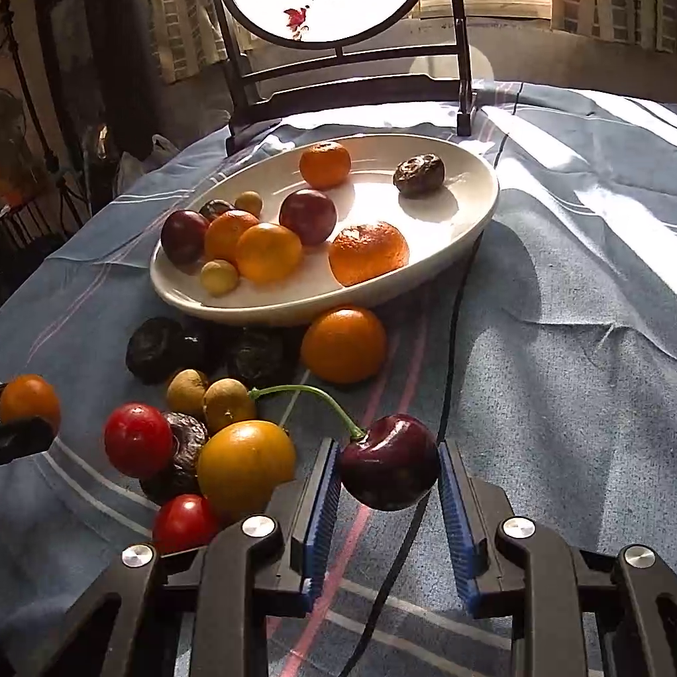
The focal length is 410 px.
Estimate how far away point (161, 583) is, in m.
0.06
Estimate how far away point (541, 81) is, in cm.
91.8
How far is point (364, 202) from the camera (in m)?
0.31
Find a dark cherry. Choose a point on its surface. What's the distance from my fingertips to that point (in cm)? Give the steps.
Where the fingertips would meet: pixel (394, 460), depth ≈ 12.9 cm
Dark cherry: pixel (389, 462), depth ≈ 10.8 cm
Forward = object depth - fingertip depth = 10.8 - 12.9 = -2.1 cm
Right of the fingertips ≈ -0.1 cm
Down from the fingertips ≈ -0.5 cm
Total distance = sqrt(forward^2 + right^2 + down^2) = sqrt((-2.1)^2 + (-0.1)^2 + (-0.5)^2) = 2.2 cm
